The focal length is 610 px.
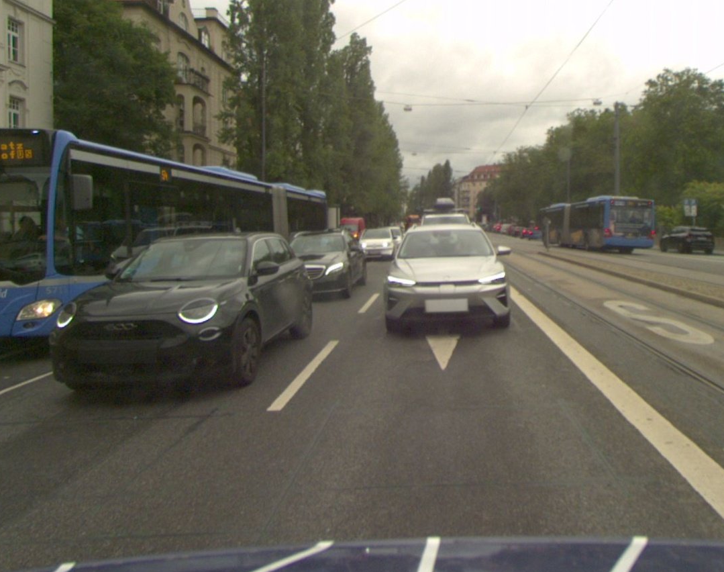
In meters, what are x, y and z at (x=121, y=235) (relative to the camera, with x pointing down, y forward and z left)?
(-0.76, 9.40, 3.42)

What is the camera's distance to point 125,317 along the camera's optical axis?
18.3ft

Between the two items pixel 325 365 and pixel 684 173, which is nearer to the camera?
pixel 325 365

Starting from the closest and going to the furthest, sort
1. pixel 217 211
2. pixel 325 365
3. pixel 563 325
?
pixel 325 365
pixel 563 325
pixel 217 211

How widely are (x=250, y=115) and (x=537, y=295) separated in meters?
31.8

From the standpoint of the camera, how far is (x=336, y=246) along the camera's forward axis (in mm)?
14852

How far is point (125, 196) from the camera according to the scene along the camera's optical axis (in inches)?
374

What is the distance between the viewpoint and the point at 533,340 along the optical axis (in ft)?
27.2

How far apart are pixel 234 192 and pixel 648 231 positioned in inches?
836

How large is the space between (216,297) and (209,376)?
101 cm

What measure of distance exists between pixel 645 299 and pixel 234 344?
9065mm

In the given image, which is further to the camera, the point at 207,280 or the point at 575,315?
the point at 575,315

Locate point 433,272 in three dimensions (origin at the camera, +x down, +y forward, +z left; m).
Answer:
(-0.21, 8.53, -1.05)

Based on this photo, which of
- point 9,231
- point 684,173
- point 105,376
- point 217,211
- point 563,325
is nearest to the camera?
point 105,376

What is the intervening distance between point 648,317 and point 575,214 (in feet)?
90.5

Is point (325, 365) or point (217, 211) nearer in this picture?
point (325, 365)

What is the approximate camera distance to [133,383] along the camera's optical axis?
223 inches

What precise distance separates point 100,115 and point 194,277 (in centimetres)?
3061

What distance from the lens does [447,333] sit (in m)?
9.08

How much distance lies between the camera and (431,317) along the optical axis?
7.95 metres

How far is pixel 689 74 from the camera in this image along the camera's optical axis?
61510 millimetres

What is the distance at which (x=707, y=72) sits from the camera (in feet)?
198

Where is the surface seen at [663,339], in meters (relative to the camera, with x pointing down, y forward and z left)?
(0.71, 7.87, -4.10)
